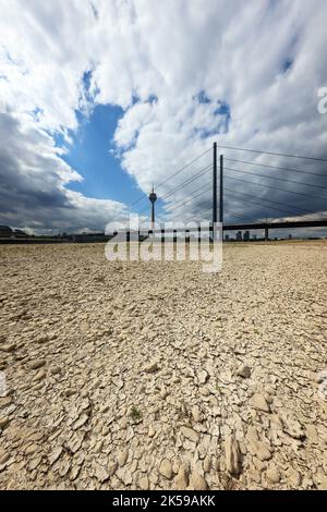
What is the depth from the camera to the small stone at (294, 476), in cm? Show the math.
Edges: (290, 466), (294, 489)
Actual span parallel to the image plane: about 21.4 cm
Span in the image = sqrt((294 - 290)^2 + (489 - 466)^2) = 23 px
Focal length: about 200 px
Depth = focal length * actual span / span in the image = 200 * 21.4 / 23 = 186.1 cm
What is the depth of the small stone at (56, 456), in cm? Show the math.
Edges: (62, 447), (49, 463)
Actual span parallel to the image plane: about 21.8 cm
Span in the image = sqrt((62 - 49)^2 + (463 - 447)^2) = 21 px
Depth = focal length * actual span / span in the image = 200 * 21.8 / 21 = 207.6 cm
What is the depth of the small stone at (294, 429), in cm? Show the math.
Edges: (280, 418), (306, 436)
Actual span parallel to the image plane: about 35.6 cm
Span in the image = sqrt((306 - 280)^2 + (436 - 418)^2) = 32 px
Depth = focal length * actual span / span in the image = 200 * 35.6 / 32 = 222.5 cm
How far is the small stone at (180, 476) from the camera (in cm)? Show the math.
Edges: (182, 464), (179, 489)
Actual span parallel to the image plane: about 24.3 cm
Span in the image = sqrt((182 - 179)^2 + (489 - 464)^2) = 25 px
Depth = focal length * actual span / span in the image = 200 * 24.3 / 25 = 194.4 cm
